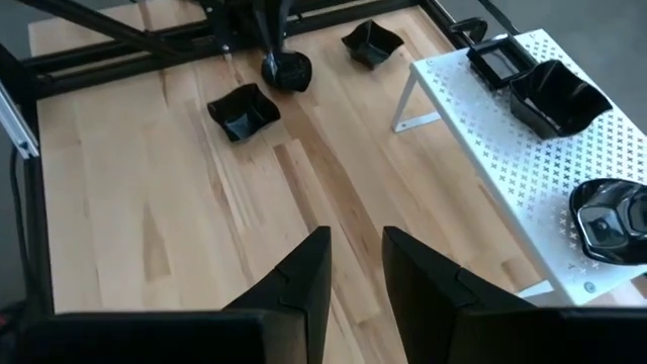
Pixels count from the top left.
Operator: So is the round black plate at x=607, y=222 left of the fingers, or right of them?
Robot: right
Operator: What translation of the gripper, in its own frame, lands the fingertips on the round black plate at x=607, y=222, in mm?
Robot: right by 251 mm, down by 88 mm, forward by 181 mm
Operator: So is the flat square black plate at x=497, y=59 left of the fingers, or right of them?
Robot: right
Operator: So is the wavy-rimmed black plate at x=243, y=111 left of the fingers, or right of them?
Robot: left
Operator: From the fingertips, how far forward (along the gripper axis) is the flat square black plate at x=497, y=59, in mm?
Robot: approx. 333 mm
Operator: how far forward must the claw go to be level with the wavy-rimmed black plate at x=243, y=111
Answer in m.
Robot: approx. 0.419 m
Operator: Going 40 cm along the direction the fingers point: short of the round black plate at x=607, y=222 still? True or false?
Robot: false
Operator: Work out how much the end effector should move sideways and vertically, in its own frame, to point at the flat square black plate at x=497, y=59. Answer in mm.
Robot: right by 194 mm, up by 57 mm
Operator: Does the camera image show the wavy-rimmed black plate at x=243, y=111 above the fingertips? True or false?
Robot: true
